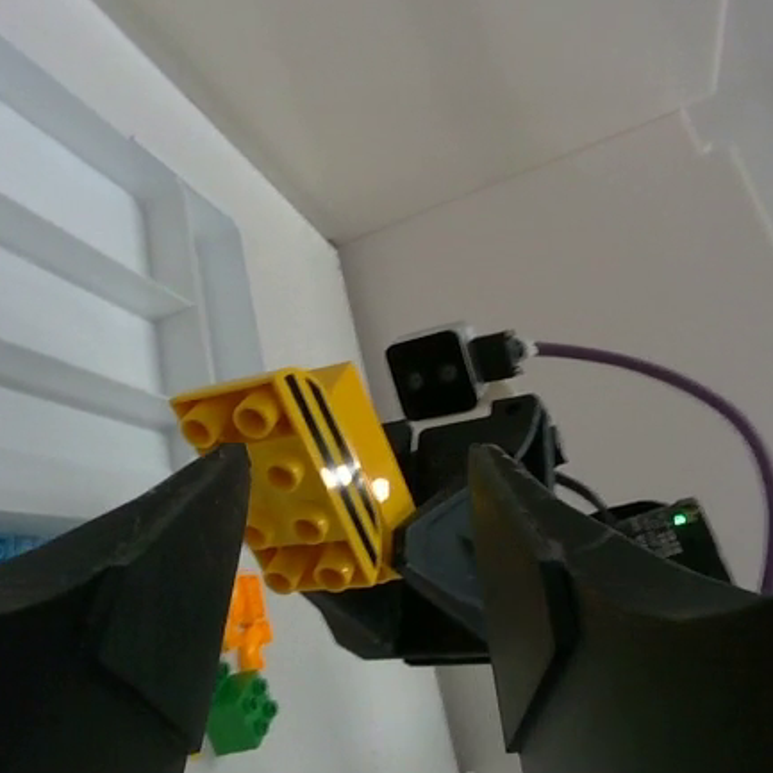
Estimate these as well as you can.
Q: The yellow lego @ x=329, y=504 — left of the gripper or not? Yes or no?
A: Yes
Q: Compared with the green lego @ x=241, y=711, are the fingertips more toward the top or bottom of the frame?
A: Top
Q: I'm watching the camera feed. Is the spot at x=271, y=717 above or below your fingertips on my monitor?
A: Below
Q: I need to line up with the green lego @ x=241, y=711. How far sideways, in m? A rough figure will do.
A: Left 0.08 meters
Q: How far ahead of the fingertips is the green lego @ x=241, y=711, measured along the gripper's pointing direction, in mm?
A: 22 millimeters
